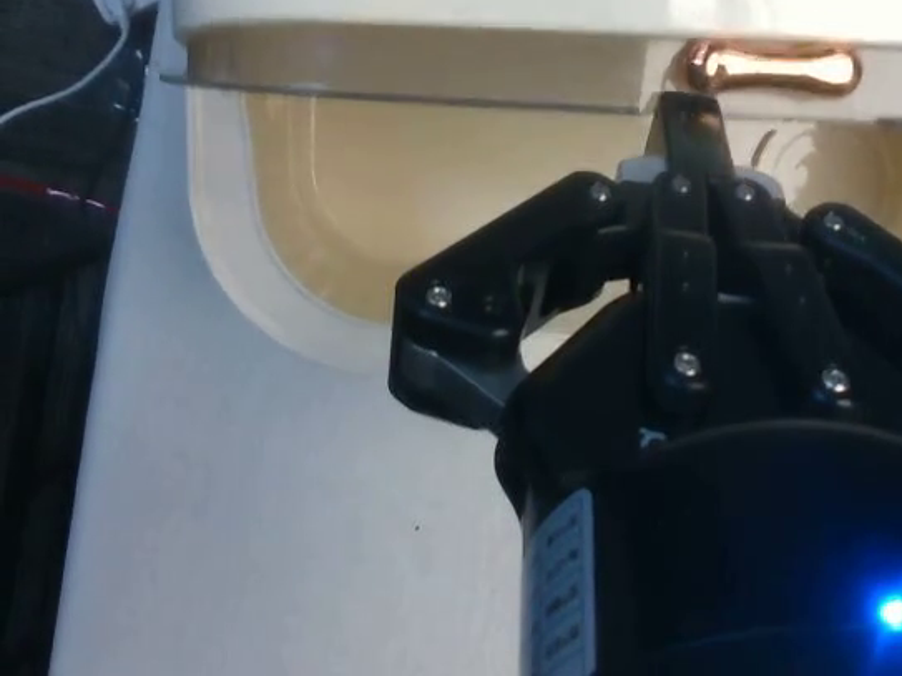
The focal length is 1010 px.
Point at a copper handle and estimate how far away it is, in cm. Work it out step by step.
Pixel: (773, 67)
Opposite edges: (675, 65), (861, 68)
Span in the image = √((861 - 675)² + (68 - 65)²) = 186 px
Physical span ≈ 4.5 cm
Depth = focal length × physical span / span in the image = 1010 × 4.5 / 186 = 24.4 cm
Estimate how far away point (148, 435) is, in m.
0.536
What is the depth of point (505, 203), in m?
0.514
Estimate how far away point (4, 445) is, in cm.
124.4
